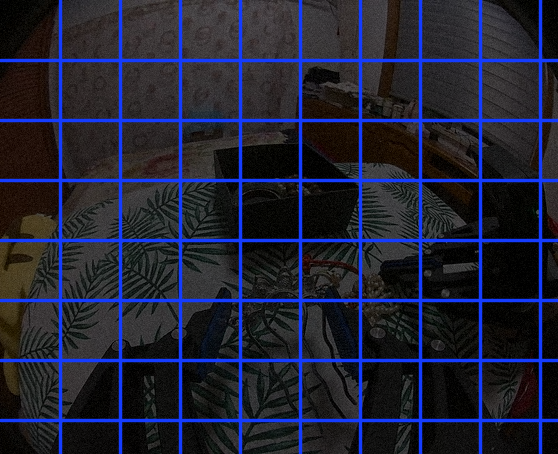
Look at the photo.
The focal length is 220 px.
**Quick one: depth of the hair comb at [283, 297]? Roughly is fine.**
119 mm.

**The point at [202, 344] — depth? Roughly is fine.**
74 mm.

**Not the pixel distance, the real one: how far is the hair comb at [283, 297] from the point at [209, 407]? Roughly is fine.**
92 mm.

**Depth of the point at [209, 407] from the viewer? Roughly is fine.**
102 mm.

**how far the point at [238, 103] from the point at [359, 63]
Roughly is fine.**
1286 mm.

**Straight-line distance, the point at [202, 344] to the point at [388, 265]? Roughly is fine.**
167 mm.

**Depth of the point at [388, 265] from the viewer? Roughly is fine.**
177 mm.

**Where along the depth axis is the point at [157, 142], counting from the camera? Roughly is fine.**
1620 mm.

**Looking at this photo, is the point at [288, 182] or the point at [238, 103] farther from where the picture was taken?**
The point at [238, 103].

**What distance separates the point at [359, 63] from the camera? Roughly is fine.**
1493 mm.

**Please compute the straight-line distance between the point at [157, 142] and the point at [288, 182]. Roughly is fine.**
1952 mm.

